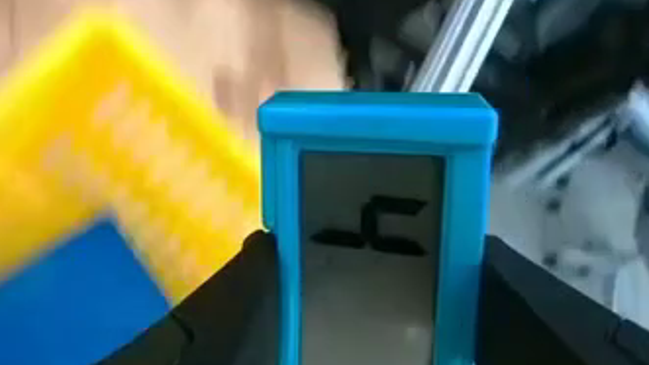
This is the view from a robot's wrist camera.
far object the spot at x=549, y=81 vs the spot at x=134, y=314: the spot at x=549, y=81
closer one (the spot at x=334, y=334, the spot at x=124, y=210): the spot at x=334, y=334
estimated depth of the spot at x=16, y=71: 200 millimetres
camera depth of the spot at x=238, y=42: 297 millimetres
